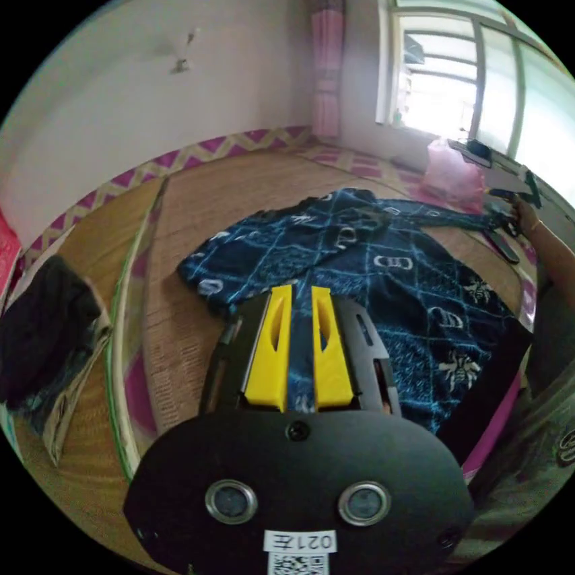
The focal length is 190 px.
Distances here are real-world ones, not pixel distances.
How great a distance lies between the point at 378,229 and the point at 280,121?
218.1 centimetres

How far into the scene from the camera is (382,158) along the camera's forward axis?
141.0cm

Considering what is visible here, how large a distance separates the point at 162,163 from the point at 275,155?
1.228 metres

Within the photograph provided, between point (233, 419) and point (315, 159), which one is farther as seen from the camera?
point (315, 159)

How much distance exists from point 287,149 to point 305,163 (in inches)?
30.09

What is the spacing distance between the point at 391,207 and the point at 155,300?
85.1 cm

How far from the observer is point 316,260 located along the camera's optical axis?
476mm

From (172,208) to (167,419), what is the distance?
0.980 metres

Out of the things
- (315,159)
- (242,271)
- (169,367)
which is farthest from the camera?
(315,159)

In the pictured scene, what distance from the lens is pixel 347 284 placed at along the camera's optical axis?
1.349 feet

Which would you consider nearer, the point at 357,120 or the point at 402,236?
the point at 402,236

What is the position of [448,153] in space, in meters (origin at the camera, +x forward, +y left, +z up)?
(0.660, -0.898, 0.779)

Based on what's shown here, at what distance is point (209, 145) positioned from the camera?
163.4 centimetres

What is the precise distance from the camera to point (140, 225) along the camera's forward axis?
31.49 inches

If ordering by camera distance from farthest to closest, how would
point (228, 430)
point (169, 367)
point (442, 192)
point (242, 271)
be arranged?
point (442, 192), point (242, 271), point (169, 367), point (228, 430)

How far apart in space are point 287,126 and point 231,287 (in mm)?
2377

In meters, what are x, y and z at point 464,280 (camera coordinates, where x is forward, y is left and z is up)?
(0.386, -0.496, 0.020)

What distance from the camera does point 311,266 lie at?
46.6 cm

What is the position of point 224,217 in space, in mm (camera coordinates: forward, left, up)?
(712, 255, 275)

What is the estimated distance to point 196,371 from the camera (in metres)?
0.322

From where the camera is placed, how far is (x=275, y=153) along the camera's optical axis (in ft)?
5.193

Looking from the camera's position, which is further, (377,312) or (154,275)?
(154,275)

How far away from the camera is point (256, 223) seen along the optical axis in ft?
2.032
